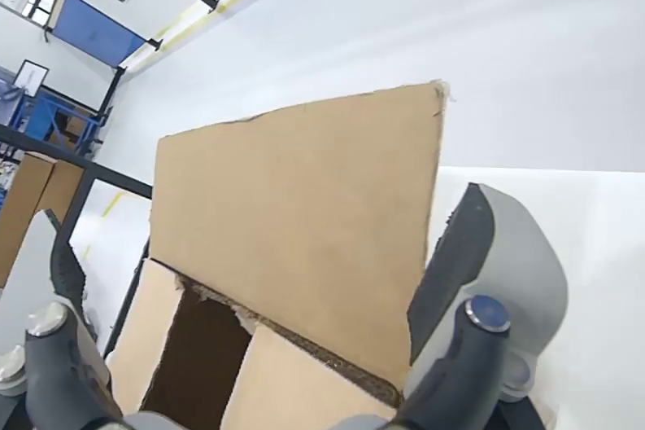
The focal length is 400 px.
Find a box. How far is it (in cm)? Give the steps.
Location: (45, 182)
Opposite edges: (0, 286), (55, 160)
Size in pixels = √((55 - 0)² + (286 - 160)²) = 137 px
Physical size ≈ 28.8 cm
Distance = focal length · physical size / size in pixels = 400 · 28.8 / 137 = 84.1 cm
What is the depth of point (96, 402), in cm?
6.8
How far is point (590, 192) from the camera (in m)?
0.261
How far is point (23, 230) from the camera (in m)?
0.876
